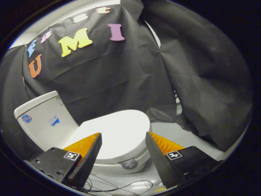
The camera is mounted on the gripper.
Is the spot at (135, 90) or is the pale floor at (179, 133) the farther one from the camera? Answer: The spot at (135, 90)
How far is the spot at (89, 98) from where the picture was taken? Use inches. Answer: 37.6 in
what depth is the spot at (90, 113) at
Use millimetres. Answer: 1029 mm
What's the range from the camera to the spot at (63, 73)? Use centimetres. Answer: 77.0 cm
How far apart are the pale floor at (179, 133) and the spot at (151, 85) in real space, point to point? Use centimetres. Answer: 65.7 cm
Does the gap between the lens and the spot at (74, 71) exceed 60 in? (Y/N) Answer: N
